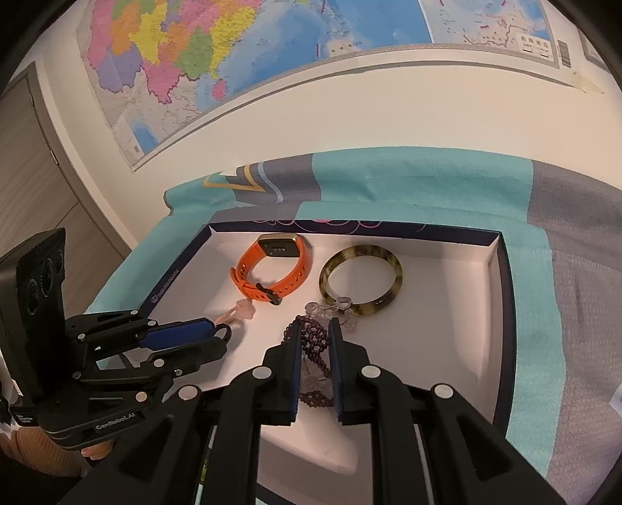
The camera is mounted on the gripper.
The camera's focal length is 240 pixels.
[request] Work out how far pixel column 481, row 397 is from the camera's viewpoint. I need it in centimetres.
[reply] 9.1cm from the camera.
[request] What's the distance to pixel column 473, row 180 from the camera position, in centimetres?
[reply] Roughly 18.6cm.
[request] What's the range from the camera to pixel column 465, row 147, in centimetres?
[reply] 18.2cm from the camera.
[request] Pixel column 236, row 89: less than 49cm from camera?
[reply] Yes
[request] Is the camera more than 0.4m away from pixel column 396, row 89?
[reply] No
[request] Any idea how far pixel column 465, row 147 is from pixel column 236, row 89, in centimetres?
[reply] It comes to 28.9cm.
